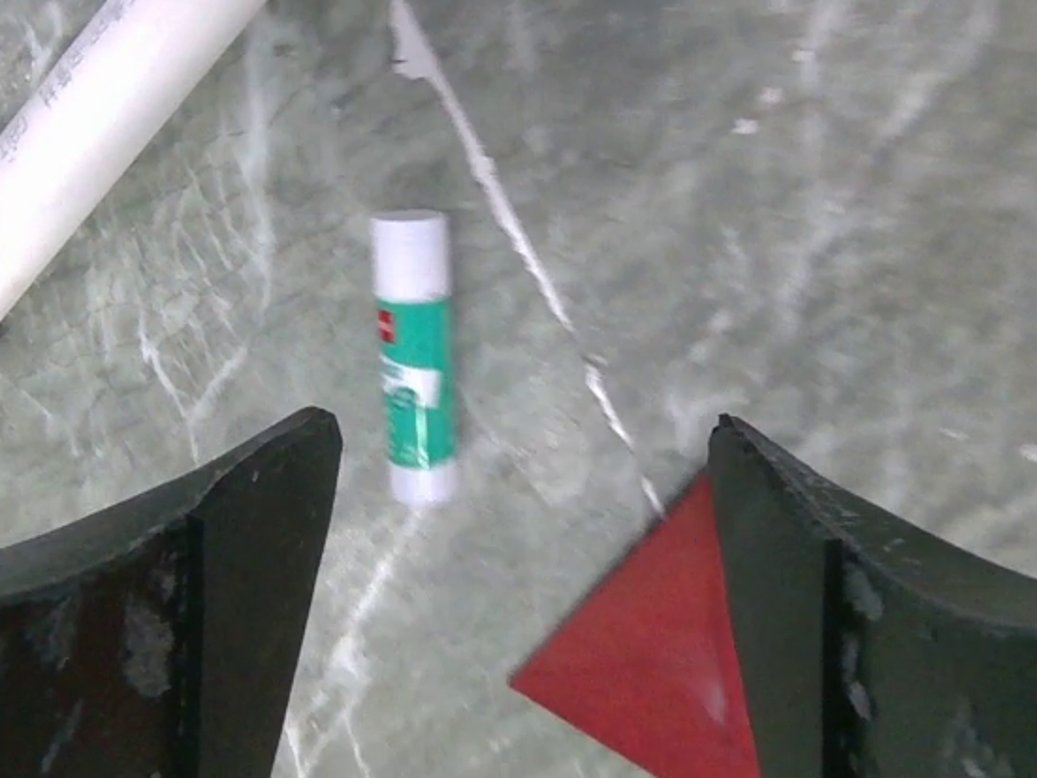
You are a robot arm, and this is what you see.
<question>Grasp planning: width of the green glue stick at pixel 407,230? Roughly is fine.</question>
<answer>It's about 2 cm across.</answer>
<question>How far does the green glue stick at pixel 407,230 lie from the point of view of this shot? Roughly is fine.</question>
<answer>I'd estimate 21 cm.</answer>
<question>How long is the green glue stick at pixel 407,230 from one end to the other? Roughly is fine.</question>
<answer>About 8 cm.</answer>
